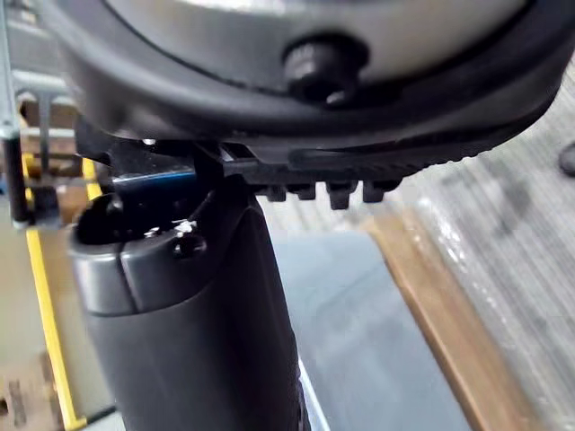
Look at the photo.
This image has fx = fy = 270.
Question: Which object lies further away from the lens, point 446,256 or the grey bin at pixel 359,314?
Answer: point 446,256

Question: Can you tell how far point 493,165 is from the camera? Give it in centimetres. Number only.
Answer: 55.8

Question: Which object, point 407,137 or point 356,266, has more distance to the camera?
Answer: point 356,266

